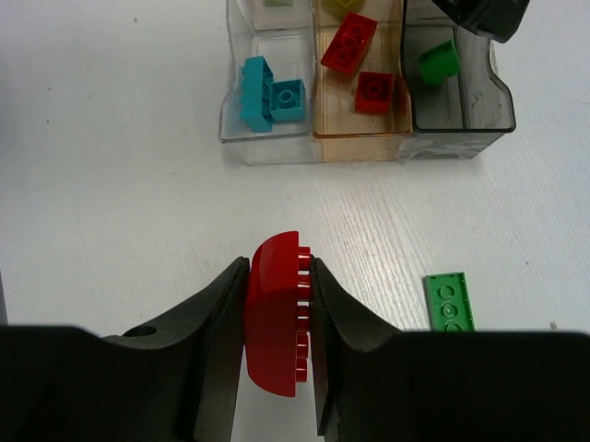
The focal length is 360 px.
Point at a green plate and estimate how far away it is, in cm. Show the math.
Pixel: (450, 302)
Opposite edges: (427, 306), (468, 300)
Apparent span = sqrt((468 - 427)^2 + (306 - 300)^2) = 41 px
True span ≈ 3.5 cm
Distance = focal length * true span / apparent span = 360 * 3.5 / 41 = 30.7 cm
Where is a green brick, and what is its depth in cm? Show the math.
Pixel: (438, 63)
Opposite edges: (432, 48), (446, 77)
Apparent span = sqrt((446 - 432)^2 + (77 - 48)^2) = 32 px
True span ≈ 3.1 cm
Distance = focal length * true span / apparent span = 360 * 3.1 / 32 = 34.9 cm
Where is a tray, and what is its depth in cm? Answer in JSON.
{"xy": [359, 147], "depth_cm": 31.4}
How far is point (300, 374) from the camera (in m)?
0.143
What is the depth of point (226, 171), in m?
0.364
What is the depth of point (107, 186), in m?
0.375
